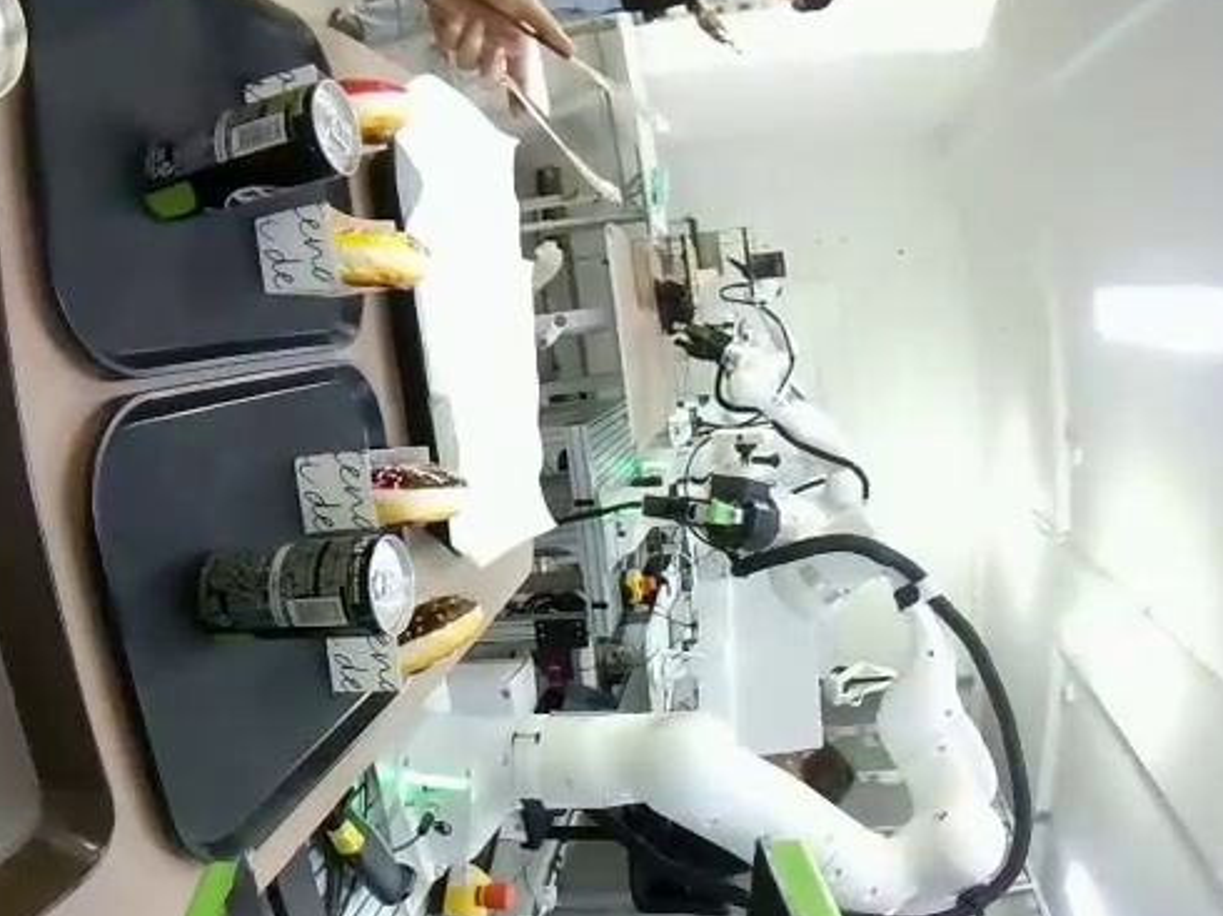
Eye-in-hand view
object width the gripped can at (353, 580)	4.6 cm
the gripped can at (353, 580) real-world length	11.6 cm
